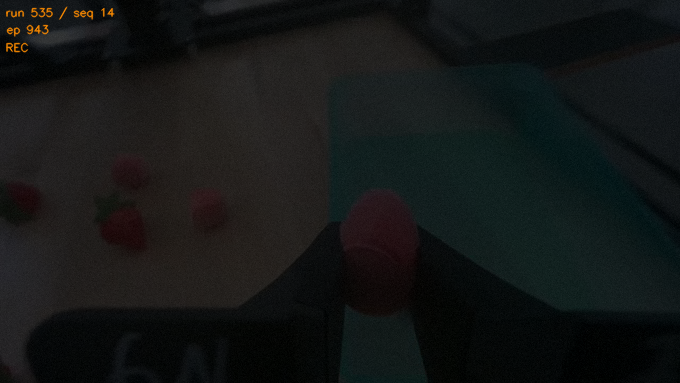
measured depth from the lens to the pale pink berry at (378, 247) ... 3 inches.
